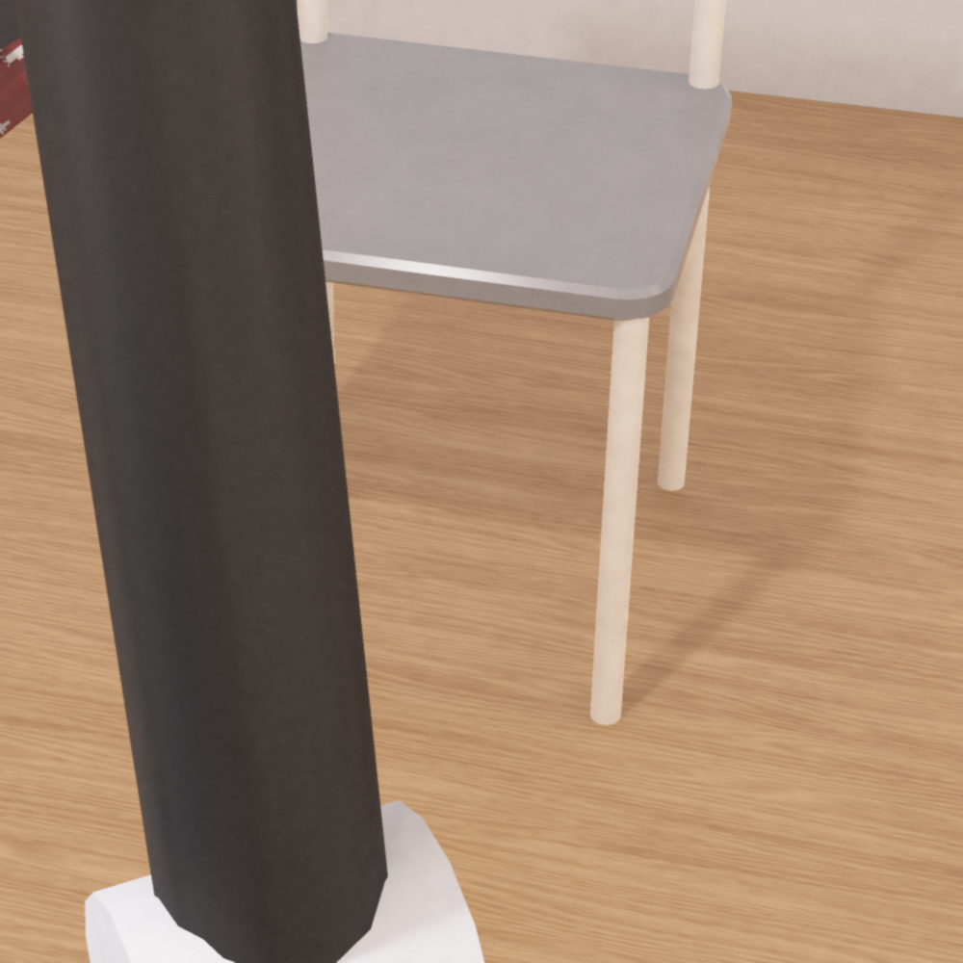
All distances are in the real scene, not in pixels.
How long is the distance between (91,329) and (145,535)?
6.2 cm

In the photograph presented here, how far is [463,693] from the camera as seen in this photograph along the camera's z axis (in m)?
2.126

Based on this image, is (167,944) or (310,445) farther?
(167,944)

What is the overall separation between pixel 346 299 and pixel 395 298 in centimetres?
5.8

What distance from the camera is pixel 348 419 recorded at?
249.4 cm

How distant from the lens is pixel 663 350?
2622 mm

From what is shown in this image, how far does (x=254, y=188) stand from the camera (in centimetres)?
61.1

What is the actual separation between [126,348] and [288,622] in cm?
9.4

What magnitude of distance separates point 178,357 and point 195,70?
0.079 metres

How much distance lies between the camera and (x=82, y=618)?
2.205 meters

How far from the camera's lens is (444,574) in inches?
89.47

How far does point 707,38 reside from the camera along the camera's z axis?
6.893 feet

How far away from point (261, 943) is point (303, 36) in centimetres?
160.2

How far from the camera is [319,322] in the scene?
0.645 metres

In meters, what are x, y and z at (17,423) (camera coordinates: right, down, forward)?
(-0.502, -0.063, 2.476)

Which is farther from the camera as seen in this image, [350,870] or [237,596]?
[350,870]

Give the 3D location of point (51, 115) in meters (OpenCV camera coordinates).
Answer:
(-0.114, -0.097, 0.607)

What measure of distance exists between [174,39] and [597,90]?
156.9 centimetres

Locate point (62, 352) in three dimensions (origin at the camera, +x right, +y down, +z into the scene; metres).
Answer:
(-0.475, -0.146, 2.593)

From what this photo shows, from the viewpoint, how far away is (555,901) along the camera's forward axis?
1912 millimetres

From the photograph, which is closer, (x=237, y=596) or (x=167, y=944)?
(x=237, y=596)
